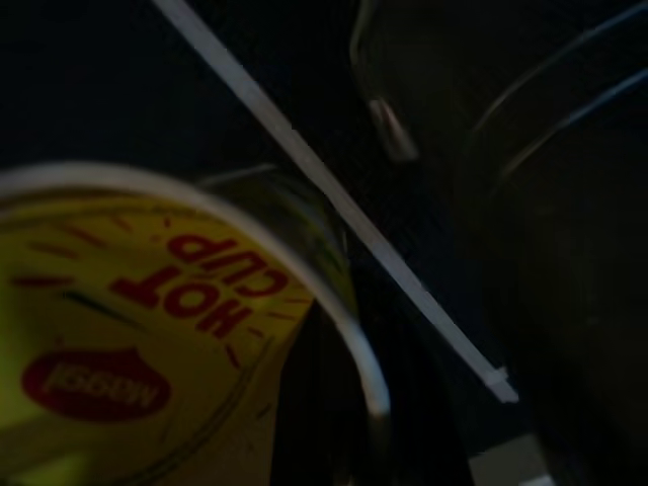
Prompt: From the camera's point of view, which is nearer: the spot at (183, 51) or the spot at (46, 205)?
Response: The spot at (46, 205).

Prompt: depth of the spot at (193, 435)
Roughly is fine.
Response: That's 10 cm.

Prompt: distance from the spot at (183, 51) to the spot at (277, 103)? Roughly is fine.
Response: Best guess: 13 cm.

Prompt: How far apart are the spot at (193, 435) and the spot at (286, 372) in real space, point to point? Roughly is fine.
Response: It's about 5 cm.

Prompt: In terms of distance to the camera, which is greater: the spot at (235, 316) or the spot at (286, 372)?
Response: The spot at (235, 316), I'd say.

